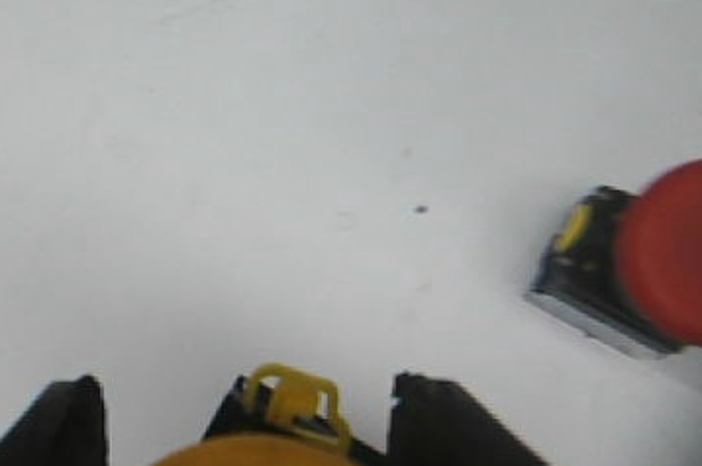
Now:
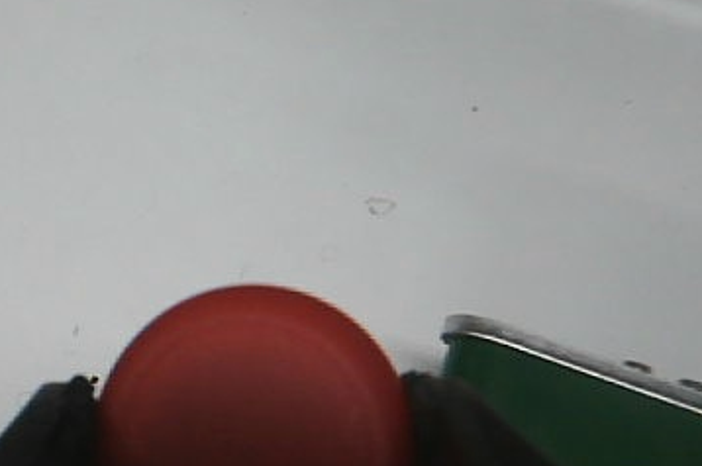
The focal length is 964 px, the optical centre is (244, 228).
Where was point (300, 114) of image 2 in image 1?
out of view
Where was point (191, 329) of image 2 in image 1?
moved
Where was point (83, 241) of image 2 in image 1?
[422, 56]
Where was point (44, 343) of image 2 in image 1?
[370, 162]
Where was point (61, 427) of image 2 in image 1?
on the gripper
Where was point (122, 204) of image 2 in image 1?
[471, 19]
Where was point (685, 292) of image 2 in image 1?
out of view
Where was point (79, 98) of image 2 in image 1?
out of view
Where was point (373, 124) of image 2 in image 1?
out of view
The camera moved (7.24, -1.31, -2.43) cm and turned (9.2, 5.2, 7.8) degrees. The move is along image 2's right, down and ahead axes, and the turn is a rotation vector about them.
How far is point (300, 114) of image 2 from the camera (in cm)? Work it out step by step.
Match in image 1: out of view, so can't triangulate
Depth ≈ 31.8 cm
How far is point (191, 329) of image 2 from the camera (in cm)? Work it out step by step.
Match in image 1: it moved, so can't triangulate
Depth ≈ 11.2 cm
